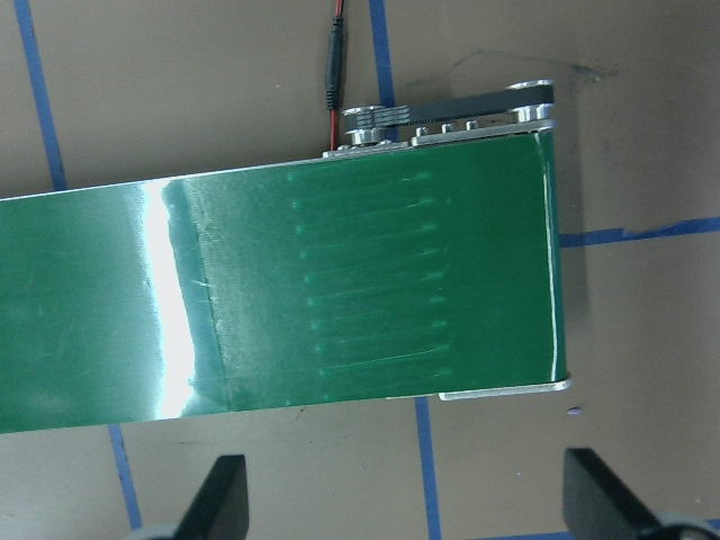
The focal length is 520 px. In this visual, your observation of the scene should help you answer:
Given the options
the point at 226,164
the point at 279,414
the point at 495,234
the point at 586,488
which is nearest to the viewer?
the point at 586,488

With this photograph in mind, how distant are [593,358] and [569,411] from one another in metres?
0.04

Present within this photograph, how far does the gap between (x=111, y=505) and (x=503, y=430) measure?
0.33 meters

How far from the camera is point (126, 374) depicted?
1.102 ft

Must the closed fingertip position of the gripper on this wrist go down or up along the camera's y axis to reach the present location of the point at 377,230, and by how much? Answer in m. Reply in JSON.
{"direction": "up", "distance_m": 0.082}

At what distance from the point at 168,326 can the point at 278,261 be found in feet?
0.27

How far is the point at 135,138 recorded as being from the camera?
37.0cm

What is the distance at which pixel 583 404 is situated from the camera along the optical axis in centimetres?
39.6

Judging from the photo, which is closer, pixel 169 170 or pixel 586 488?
pixel 586 488

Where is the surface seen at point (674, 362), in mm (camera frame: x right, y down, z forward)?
(230, 72, 387)

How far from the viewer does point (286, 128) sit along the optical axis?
36.5 cm

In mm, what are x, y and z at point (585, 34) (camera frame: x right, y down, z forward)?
(146, -155, 346)

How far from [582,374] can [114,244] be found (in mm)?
339

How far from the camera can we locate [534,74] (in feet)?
1.16

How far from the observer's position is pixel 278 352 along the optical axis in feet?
1.08

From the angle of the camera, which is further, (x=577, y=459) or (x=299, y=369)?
(x=299, y=369)

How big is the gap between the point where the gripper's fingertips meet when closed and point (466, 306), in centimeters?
17.0

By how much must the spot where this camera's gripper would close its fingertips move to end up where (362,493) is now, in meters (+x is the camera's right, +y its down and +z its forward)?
(-0.014, 0.122, 0.257)

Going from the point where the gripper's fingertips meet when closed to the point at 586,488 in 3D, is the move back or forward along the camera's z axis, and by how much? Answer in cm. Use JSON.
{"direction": "back", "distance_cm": 2.9}

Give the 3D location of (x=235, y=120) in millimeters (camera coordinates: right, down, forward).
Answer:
(-92, -102, 365)

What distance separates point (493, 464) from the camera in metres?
0.41

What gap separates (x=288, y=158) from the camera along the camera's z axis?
0.37 m

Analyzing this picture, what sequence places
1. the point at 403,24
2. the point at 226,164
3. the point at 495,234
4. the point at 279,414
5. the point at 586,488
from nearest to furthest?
the point at 586,488, the point at 495,234, the point at 403,24, the point at 226,164, the point at 279,414

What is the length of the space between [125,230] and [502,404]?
29.3 centimetres

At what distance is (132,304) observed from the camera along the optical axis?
0.33 m

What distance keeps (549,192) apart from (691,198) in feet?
0.45
